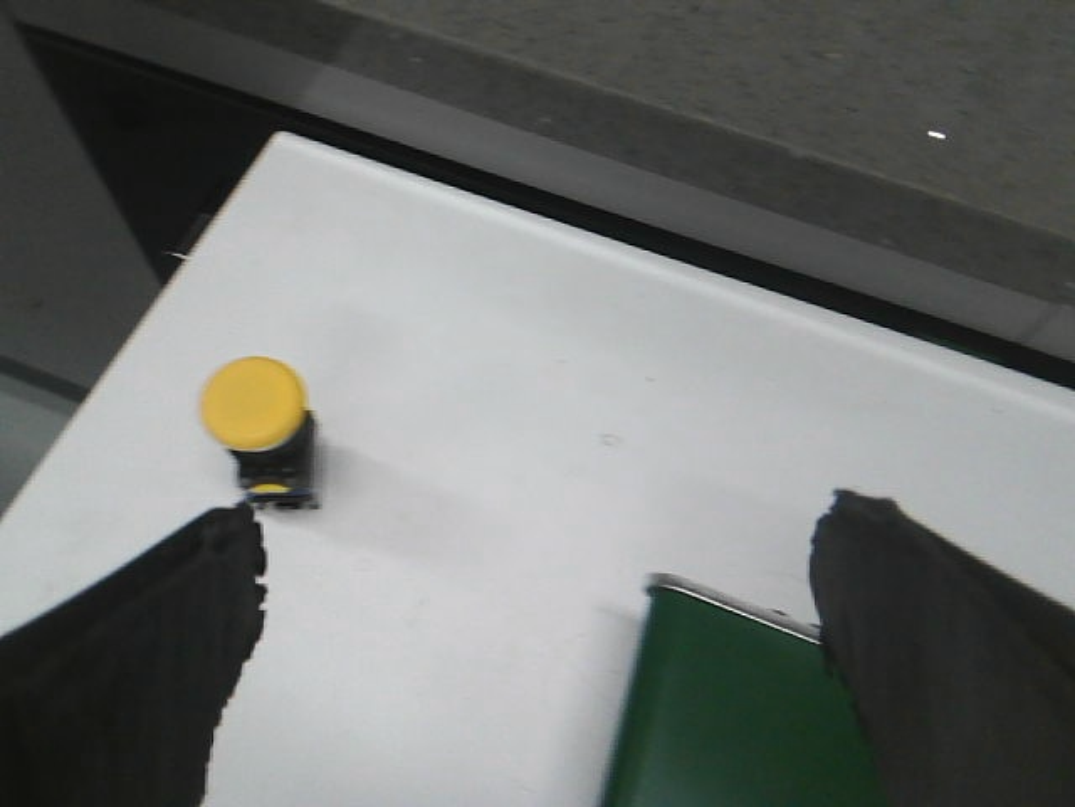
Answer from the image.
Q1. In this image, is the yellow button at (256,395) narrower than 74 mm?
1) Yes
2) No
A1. 1) Yes

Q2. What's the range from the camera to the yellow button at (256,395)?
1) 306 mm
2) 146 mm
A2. 1) 306 mm

